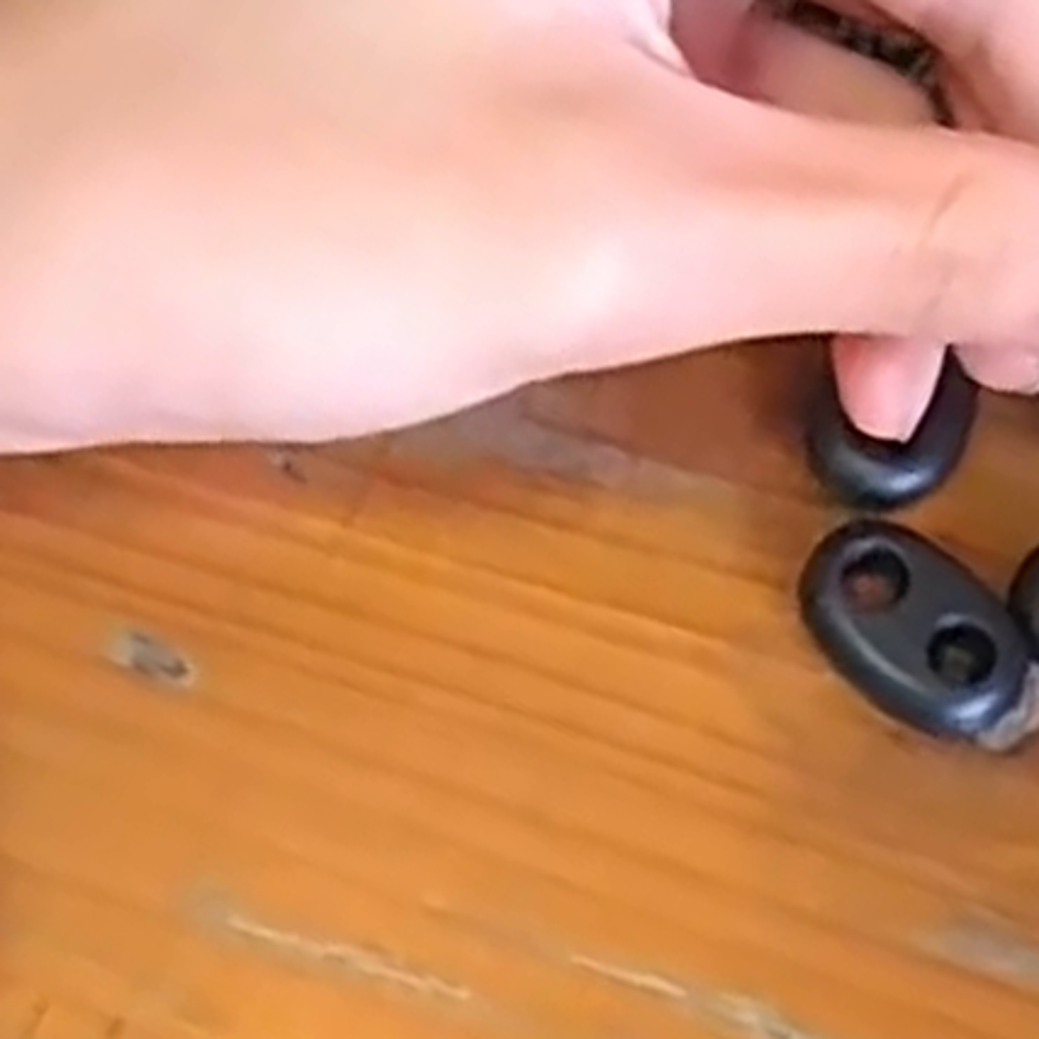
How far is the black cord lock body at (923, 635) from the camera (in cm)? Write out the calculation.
Edges: (816, 545), (1029, 737)
True size ≈ 2.7 cm
Size in pixels = √((1029 − 816)² + (737 − 545)²) = 287 px
Focal length ≈ 1860 px
Distance from the camera = focal length × true size ÷ size in pixels = 1860 × 2.7 ÷ 287 = 17.5 cm
